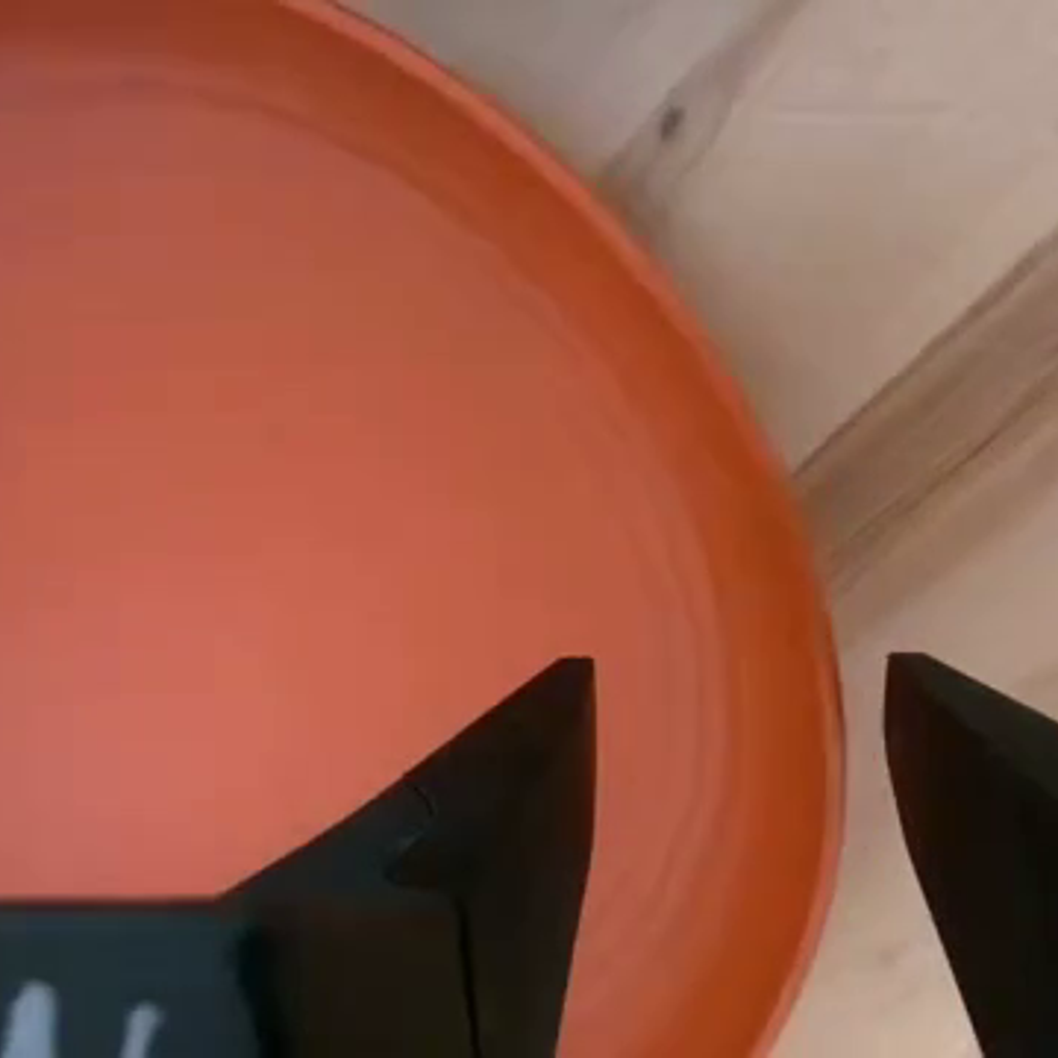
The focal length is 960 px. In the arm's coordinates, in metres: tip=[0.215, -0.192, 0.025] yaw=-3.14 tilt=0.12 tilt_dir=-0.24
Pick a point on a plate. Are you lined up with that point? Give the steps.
Plate: at (221, 421)
Spot straight below the gripper: (741, 593)
Gap right in the image ~ -0.080 m
Gap up in the image ~ 0.023 m
Image right, in the arm's axes = (cos(yaw), sin(yaw)) = (cos(-3.14), sin(-3.14)) = (-1.000, -0.002)
Image up, in the arm's axes = (-sin(yaw), cos(yaw)) = (0.002, -1.000)
Move = gap right * image right + gap up * image up = -0.080 * (-1.000, -0.002) + 0.023 * (0.002, -1.000) = (0.080, -0.023) m
Goal = tip + move = (0.215, -0.192) + (0.080, -0.023) = (0.295, -0.215) m
Length of the move = sqrt(0.080**2 + (-0.023)**2) = 0.083 m
Lined up (within 0.02 m)? 0.083 >= 0.02, so no
